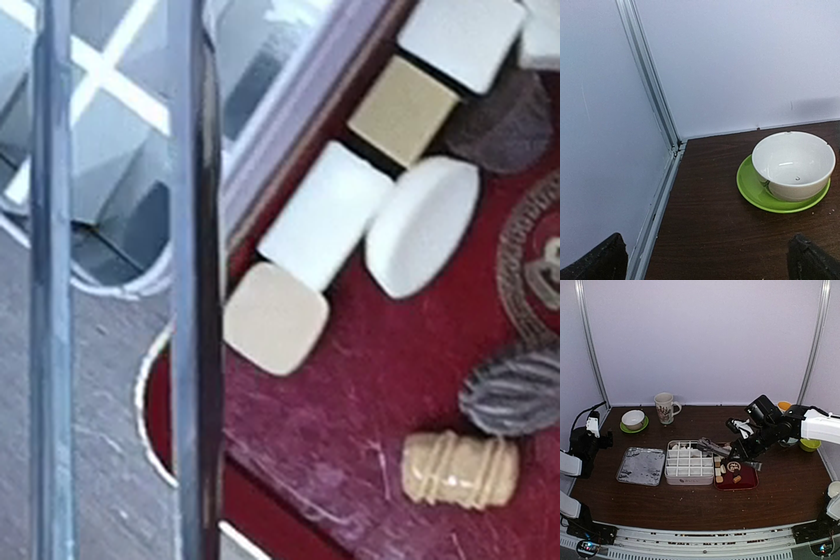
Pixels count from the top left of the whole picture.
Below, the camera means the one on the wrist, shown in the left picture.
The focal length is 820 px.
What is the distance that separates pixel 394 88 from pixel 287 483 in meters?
0.12

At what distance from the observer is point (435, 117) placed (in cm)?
21.1

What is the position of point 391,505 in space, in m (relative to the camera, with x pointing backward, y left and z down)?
(-0.236, -0.034, 0.066)

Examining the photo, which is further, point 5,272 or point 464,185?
point 5,272

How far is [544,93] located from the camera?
0.20m

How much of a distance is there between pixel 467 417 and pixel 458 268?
42mm

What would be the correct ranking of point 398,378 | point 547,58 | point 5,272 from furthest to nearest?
point 5,272 > point 398,378 > point 547,58

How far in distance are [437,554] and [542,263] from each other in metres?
0.09

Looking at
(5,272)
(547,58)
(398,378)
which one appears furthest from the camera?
(5,272)

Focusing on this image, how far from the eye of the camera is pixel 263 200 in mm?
221

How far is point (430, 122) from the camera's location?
0.21m

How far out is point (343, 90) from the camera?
215 mm

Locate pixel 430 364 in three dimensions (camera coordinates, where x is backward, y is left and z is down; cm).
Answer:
(-23.2, -4.3, 2.4)

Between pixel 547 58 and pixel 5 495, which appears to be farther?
pixel 5 495

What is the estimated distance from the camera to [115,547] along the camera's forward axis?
10.13 inches

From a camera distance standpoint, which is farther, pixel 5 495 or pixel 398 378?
pixel 5 495

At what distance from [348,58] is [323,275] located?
5.7 centimetres

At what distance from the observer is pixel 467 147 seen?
203mm

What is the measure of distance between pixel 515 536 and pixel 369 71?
139 millimetres

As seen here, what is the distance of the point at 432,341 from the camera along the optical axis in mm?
231

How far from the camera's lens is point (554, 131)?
221 millimetres

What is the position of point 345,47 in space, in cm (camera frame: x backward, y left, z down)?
(-20.2, -1.8, -5.8)

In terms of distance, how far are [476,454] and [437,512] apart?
2.7cm
